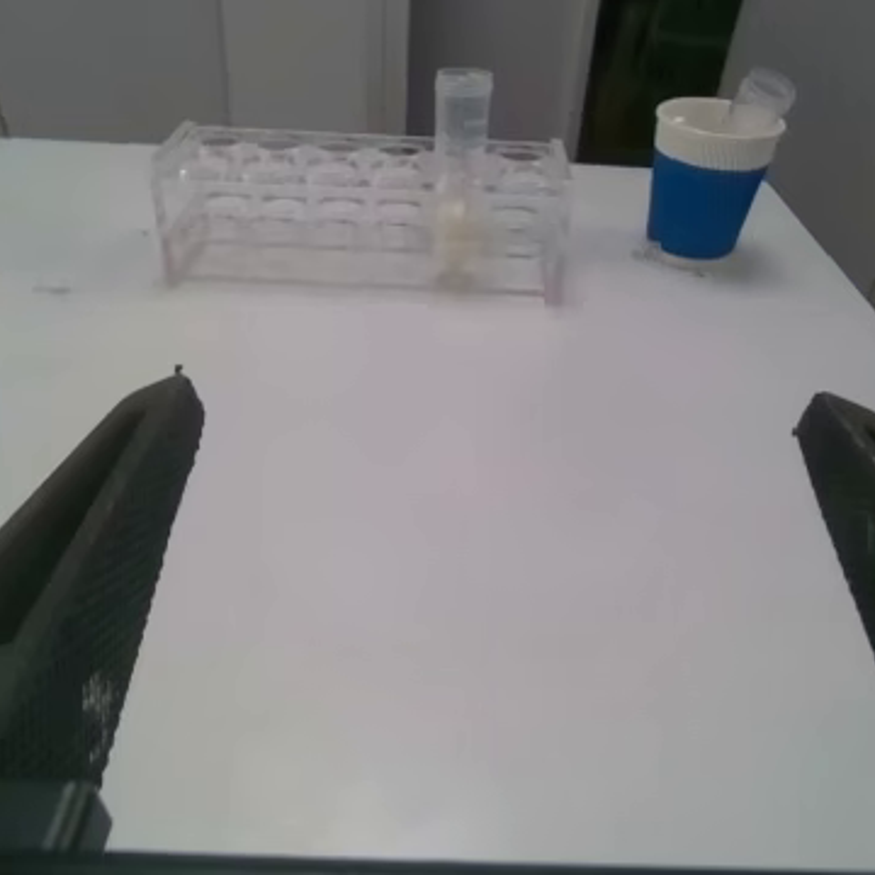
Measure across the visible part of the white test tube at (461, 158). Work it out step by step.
Real size ≈ 12.1 cm
Opposite edges: (459, 288), (464, 69)
Apparent size = √((464 - 459)² + (288 - 69)²) = 219 px
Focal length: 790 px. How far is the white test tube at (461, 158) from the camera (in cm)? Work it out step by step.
Depth = focal length · real size / apparent size = 790 · 12.1 / 219 = 43.6 cm
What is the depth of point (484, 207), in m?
0.451
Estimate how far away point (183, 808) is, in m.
0.229
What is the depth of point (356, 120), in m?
1.091
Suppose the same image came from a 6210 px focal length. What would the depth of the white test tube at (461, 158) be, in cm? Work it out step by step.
Depth = focal length · real size / apparent size = 6210 · 12.1 / 219 = 343.1 cm
